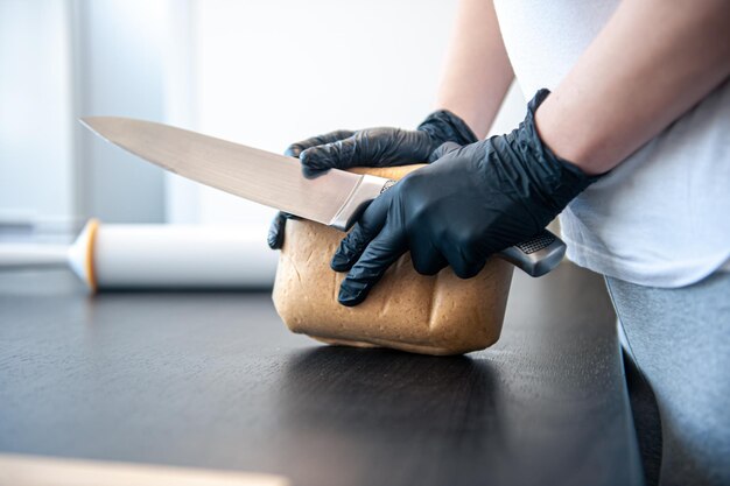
Seen from the camera, the knife handle at [517, 254] lies at a depth of 59.3 centimeters.
The maximum extent of the chef's knife is roughly 32.4 centimeters.
Taking its longest dimension, the knife handle at [517, 254] measures about 13.4 centimeters.
